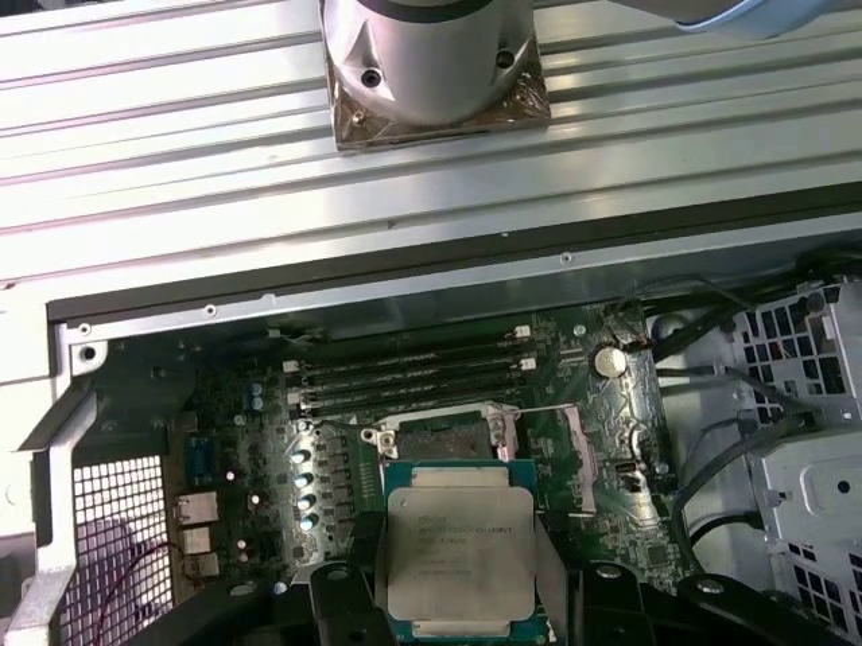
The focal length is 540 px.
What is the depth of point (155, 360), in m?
0.262
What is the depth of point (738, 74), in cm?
38.6
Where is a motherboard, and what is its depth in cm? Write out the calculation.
Location: (294, 431)
Edge pixels: (185, 482), (668, 444)
Apparent span = √((668 − 185)² + (482 − 444)²) = 484 px
Physical span ≈ 30.3 cm
Distance = focal length × physical span ÷ apparent span = 540 × 30.3 ÷ 484 = 33.8 cm
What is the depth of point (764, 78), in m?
0.384
